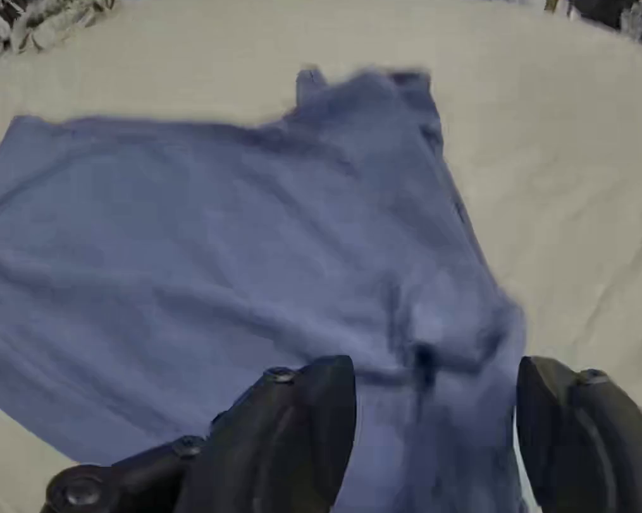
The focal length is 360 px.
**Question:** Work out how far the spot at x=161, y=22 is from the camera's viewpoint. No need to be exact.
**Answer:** That's 62 cm.

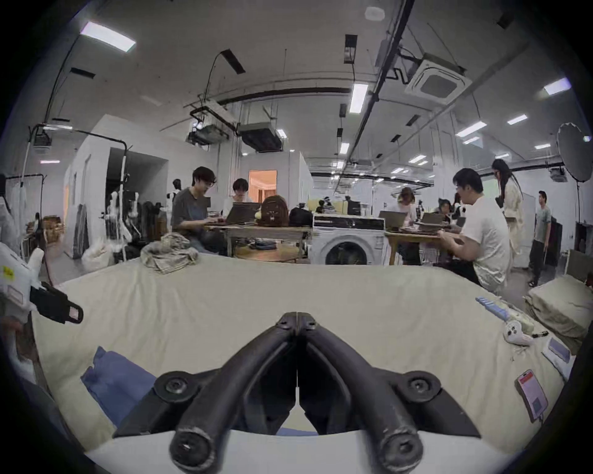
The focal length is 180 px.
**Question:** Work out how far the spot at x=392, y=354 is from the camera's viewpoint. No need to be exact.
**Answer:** That's 29 cm.

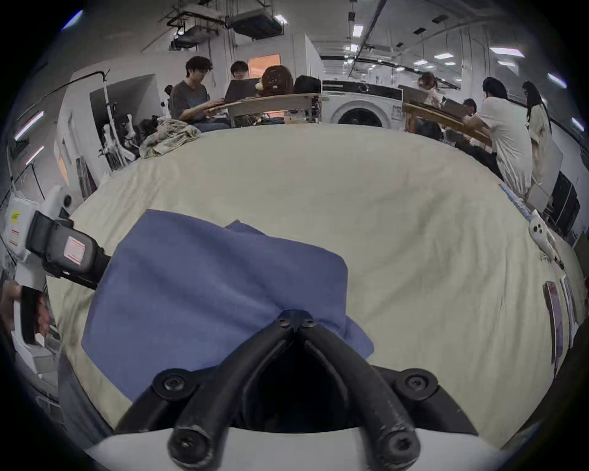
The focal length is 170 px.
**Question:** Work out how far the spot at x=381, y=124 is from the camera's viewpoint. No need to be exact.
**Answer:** That's 100 cm.

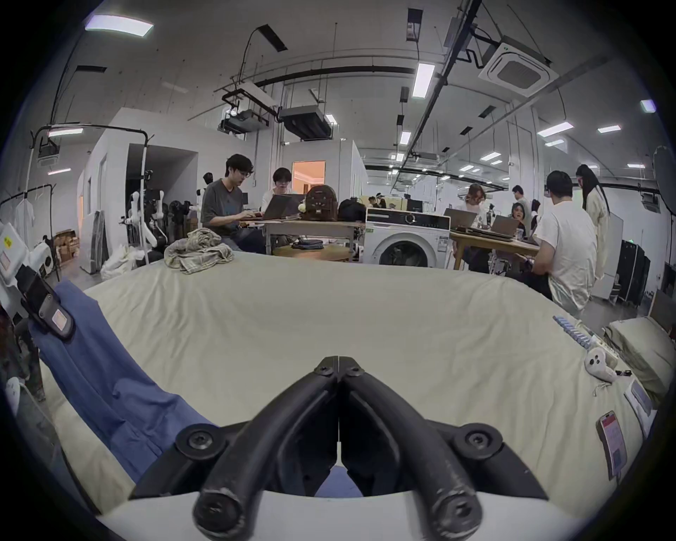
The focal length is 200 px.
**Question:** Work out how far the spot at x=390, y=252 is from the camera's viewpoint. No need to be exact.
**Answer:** That's 136 cm.

